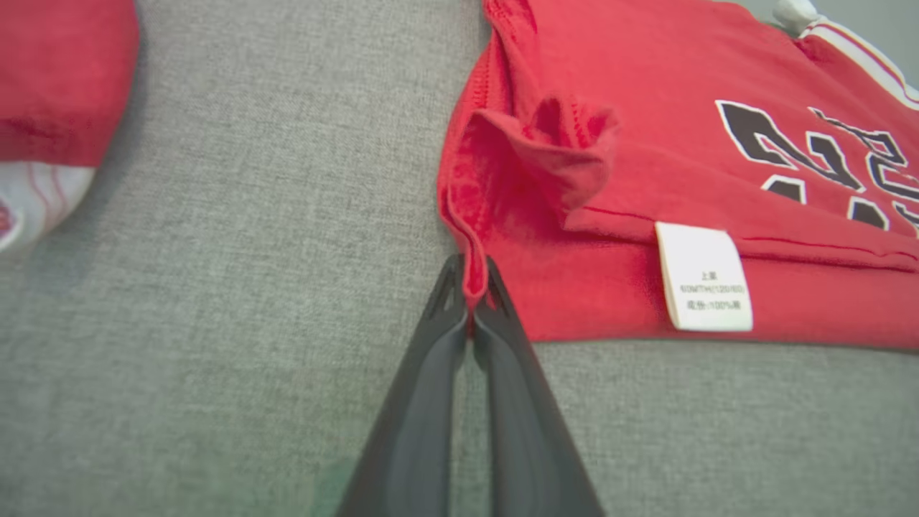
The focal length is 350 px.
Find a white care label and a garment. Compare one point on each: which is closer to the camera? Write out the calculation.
White care label: pixel (709, 307), depth ≈ 10.6 cm
Garment: pixel (649, 112), depth ≈ 15.8 cm
Comparison: 10.6 < 15.8
Closer: white care label
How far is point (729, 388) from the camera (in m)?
0.11
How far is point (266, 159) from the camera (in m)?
0.11
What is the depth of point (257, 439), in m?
0.08
